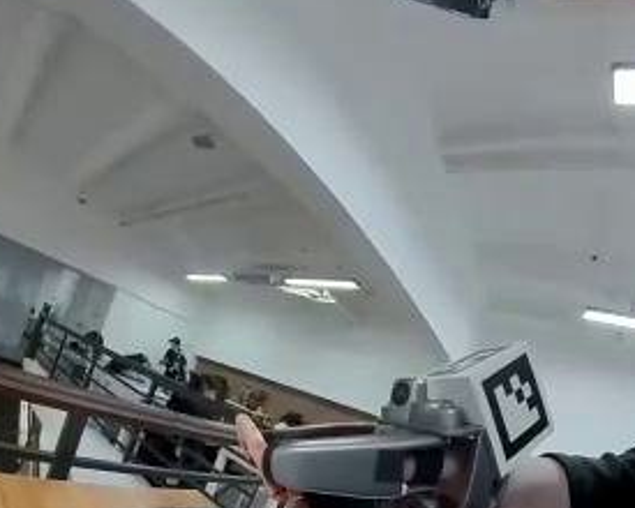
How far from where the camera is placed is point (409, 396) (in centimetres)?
26.6

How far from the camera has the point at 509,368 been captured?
0.756 ft

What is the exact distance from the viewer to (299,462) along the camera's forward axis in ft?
0.627

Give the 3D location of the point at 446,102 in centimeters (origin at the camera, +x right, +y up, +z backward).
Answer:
(77.2, 87.9, -215.2)

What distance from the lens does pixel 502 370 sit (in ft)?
0.748

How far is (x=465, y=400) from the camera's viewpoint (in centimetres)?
22.3

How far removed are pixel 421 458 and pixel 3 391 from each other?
0.706 m

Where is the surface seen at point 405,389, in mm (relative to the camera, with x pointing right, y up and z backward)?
(73, -101, -273)

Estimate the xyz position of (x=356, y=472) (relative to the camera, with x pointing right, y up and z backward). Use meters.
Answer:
(0.031, -0.127, -0.192)

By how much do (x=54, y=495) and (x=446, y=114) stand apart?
2.562 meters

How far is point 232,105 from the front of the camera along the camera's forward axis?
45.57 inches

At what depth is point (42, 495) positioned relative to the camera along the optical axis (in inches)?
17.75

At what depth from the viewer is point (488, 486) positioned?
19.7 centimetres

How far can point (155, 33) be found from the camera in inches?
35.85

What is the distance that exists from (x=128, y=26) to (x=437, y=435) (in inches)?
46.14
